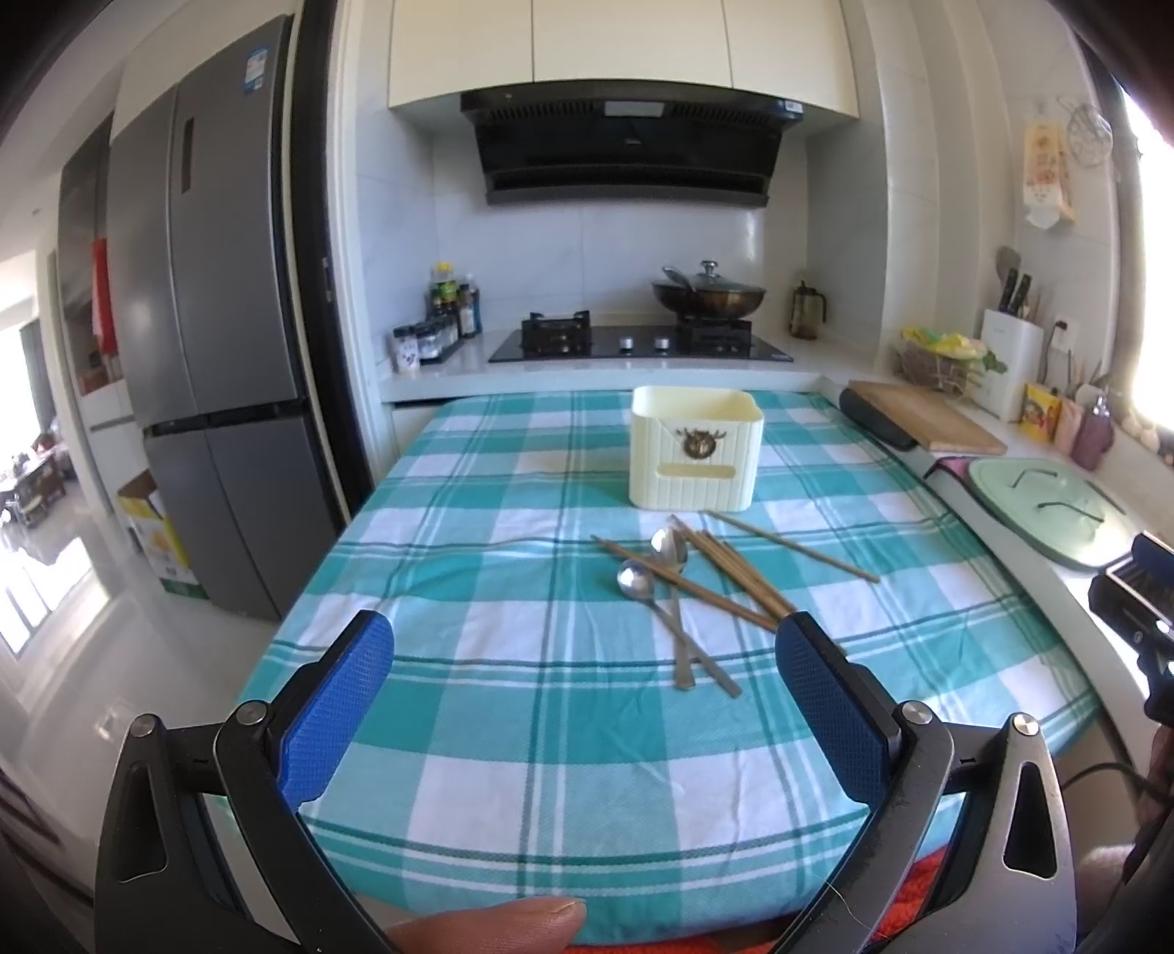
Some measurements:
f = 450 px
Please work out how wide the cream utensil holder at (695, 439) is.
6.2 inches.
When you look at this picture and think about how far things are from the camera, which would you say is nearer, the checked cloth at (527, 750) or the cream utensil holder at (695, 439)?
The checked cloth.
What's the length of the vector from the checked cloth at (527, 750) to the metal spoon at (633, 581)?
7.8 inches.
